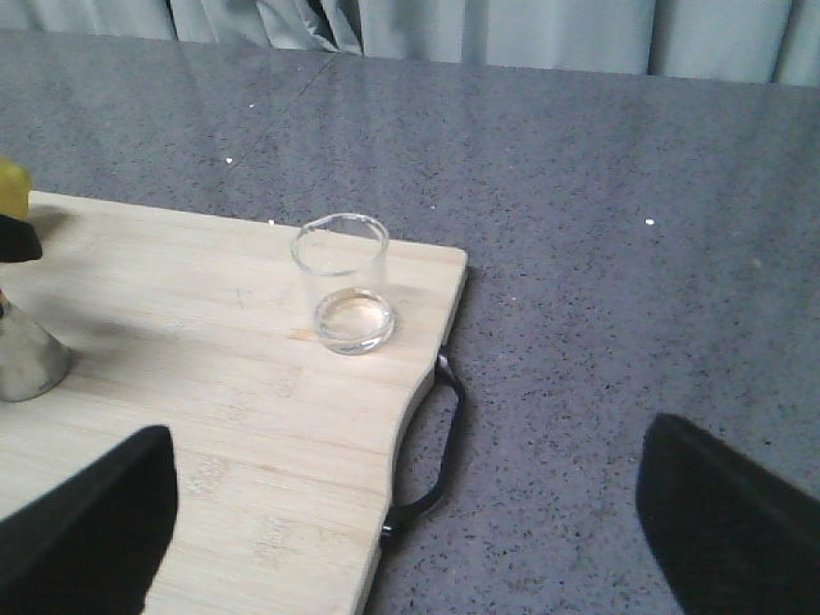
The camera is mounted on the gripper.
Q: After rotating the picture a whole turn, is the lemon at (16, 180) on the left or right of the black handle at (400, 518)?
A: left
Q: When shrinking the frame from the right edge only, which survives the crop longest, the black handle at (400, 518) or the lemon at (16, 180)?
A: the lemon
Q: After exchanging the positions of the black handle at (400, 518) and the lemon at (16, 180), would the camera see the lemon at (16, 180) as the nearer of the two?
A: yes
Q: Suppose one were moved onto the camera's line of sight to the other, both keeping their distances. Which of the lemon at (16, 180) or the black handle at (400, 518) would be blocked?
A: the lemon
